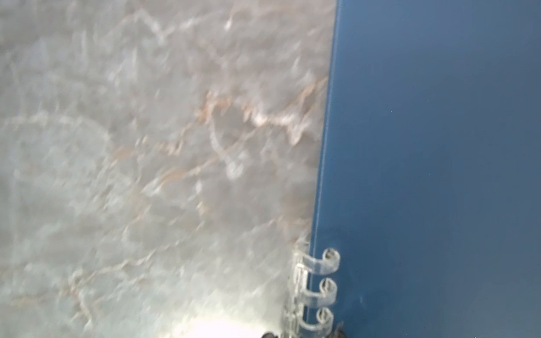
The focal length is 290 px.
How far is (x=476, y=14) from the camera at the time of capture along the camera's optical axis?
0.262ft

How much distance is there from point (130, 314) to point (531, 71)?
0.523 ft

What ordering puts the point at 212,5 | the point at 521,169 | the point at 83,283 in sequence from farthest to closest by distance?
the point at 83,283
the point at 212,5
the point at 521,169

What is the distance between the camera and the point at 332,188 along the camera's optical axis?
0.09 meters

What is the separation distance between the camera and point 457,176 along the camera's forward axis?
8.2 cm

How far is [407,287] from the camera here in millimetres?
87

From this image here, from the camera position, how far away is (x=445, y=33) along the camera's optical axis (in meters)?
0.08

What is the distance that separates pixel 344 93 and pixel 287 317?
7.2 cm

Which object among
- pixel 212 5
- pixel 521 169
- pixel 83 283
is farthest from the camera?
pixel 83 283

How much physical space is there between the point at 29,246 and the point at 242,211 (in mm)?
96

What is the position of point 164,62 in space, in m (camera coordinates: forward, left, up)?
(0.111, 0.037, 0.035)

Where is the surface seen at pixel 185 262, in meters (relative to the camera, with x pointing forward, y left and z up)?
(0.112, 0.031, -0.033)

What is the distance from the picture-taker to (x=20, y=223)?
0.13 meters

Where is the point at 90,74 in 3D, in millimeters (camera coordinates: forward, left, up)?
(120, 67, 33)

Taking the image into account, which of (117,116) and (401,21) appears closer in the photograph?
(401,21)

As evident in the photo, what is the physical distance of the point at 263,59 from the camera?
0.10 meters

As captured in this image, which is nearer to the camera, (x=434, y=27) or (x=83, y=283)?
(x=434, y=27)

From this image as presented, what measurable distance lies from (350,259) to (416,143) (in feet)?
0.13

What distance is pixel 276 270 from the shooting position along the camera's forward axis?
102 mm

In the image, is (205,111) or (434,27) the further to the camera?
(205,111)

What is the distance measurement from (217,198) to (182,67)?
45 mm

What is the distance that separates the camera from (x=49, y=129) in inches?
4.99

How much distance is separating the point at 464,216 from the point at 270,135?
0.219ft
